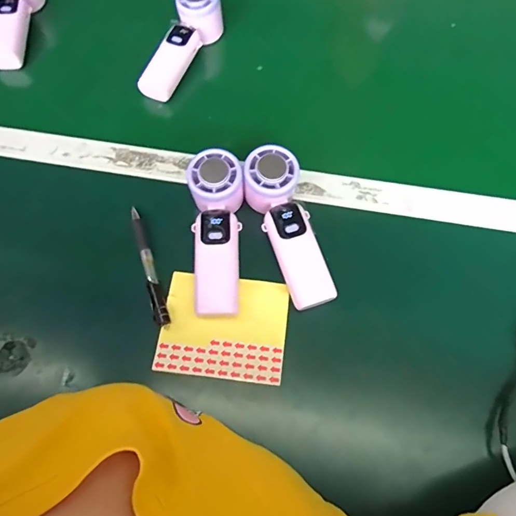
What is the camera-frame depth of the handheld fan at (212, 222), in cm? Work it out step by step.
Opposite edges: (213, 148), (223, 316)
True size across the line of sight: about 17.2 cm
Size in the image = sqrt((223 - 213)^2 + (316 - 148)^2) = 168 px
Focal length: about 400 px
Depth = focal length * true size / size in the image = 400 * 17.2 / 168 = 41.0 cm
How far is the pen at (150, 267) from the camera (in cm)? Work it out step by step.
Opposite edges: (133, 206), (163, 326)
True size across the line of sight: about 12.8 cm
Size in the image = sqrt((163 - 133)^2 + (326 - 206)^2) = 124 px
Depth = focal length * true size / size in the image = 400 * 12.8 / 124 = 41.3 cm
